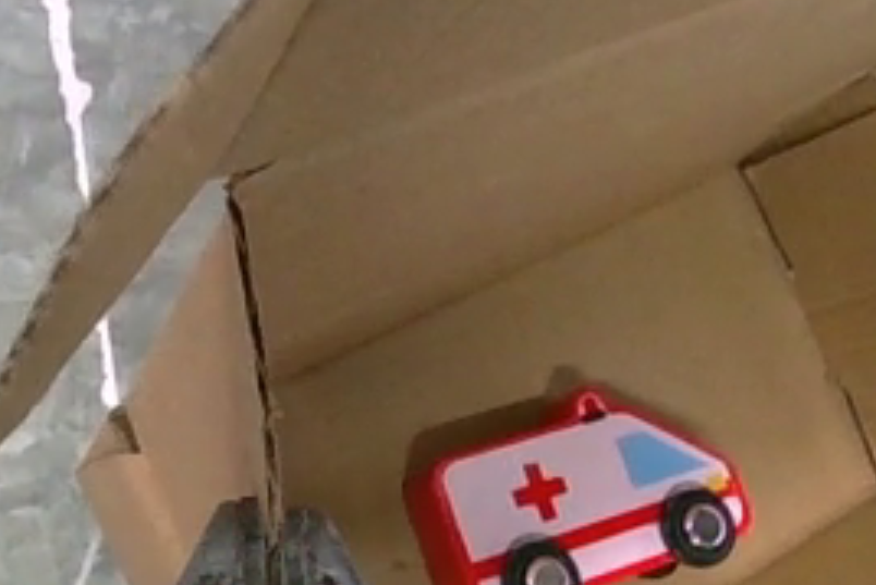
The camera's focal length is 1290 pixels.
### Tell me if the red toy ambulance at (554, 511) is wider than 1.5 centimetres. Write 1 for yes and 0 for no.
1

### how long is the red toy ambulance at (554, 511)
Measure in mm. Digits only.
67

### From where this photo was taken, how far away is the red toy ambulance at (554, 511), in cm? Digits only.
26.2

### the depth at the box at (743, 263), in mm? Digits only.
302

